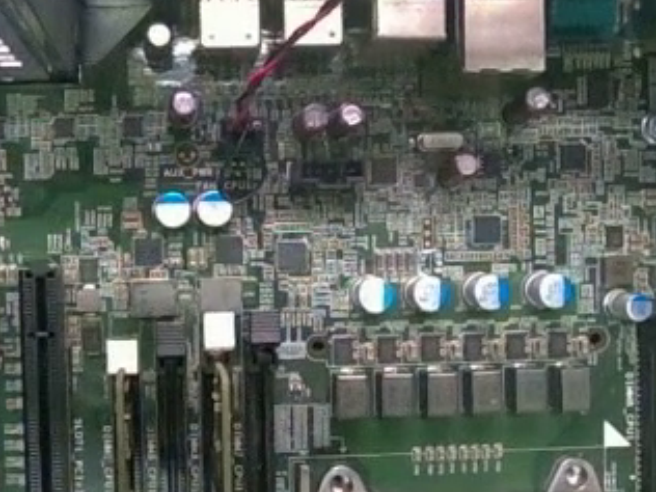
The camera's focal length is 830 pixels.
What's the depth of the spot at pixel [563, 451] in this frame? (Unit: cm) Digits only.
=> 20.5
In this picture, how far from the camera is the spot at pixel [584, 32]? (Unit: cm) Digits only.
=> 20.4
If I'm looking through this camera, how far away is the spot at pixel [515, 3]? (Unit: cm) Digits only.
=> 17.2
Find the depth of the spot at pixel [318, 154]. (Unit: cm) Digits only.
=> 19.3
I'd like the distance from the camera to the spot at pixel [171, 275]. (Unit: cm) Digits only.
=> 18.8
So how far away from us is the spot at pixel [9, 466] in this picture? (Unit: cm) Digits only.
=> 18.0
How far away from the viewer does the spot at pixel [551, 472] sit? (Unit: cm) Digits only.
=> 20.4
